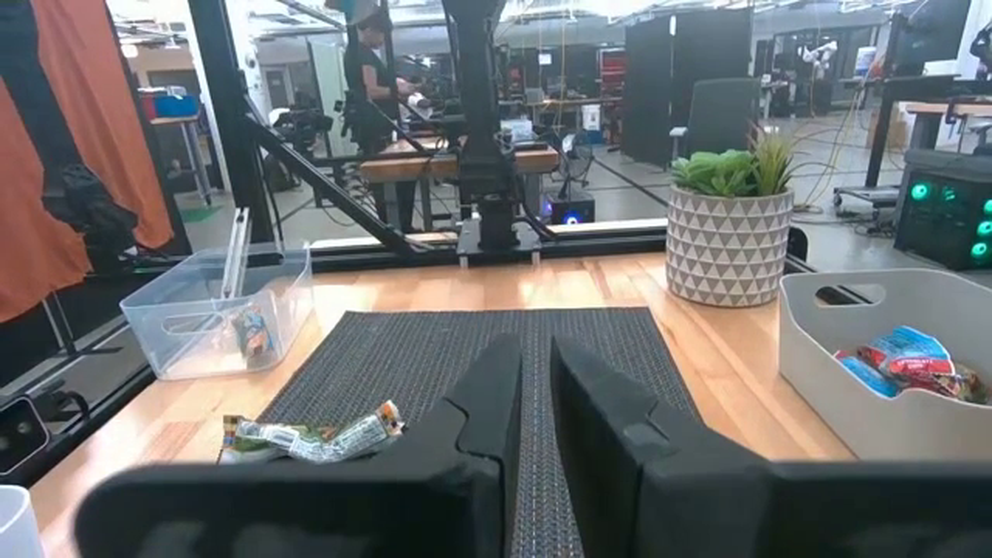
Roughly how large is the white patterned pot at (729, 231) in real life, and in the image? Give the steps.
Real span ≈ 12.0 cm
Edge pixels: (726, 306), (730, 199)
Span in the image = √((730 − 726)² + (306 − 199)²) = 107 px
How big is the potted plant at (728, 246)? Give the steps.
Real span ≈ 17.2 cm
Edge pixels: (725, 306), (733, 151)
Span in the image = √((733 − 725)² + (306 − 151)²) = 155 px
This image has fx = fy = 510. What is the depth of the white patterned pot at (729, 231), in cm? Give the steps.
Depth = focal length × real span ÷ span in the image = 510 × 12.0 ÷ 107 = 57.2 cm
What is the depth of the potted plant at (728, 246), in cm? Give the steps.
Depth = focal length × real span ÷ span in the image = 510 × 17.2 ÷ 155 = 56.6 cm
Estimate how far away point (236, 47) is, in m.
0.677
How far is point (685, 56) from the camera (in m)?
4.059
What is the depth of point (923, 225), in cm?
299.9
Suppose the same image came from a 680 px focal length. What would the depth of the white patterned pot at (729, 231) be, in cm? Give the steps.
Depth = focal length × real span ÷ span in the image = 680 × 12.0 ÷ 107 = 76.3 cm
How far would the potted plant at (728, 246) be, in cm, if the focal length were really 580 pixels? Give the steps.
Depth = focal length × real span ÷ span in the image = 580 × 17.2 ÷ 155 = 64.4 cm
